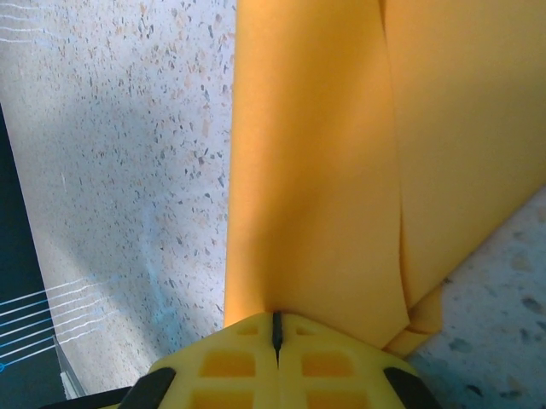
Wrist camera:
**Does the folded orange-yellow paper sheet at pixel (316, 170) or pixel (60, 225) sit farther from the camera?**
Pixel (60, 225), I'd say.

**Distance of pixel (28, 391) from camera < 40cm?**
No.

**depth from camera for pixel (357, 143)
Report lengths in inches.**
I'd estimate 2.6in.

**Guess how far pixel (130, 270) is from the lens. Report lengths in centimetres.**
19.2cm from the camera.

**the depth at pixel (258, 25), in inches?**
Looks like 2.9in.

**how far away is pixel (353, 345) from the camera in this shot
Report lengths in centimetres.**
7.1cm, roughly.

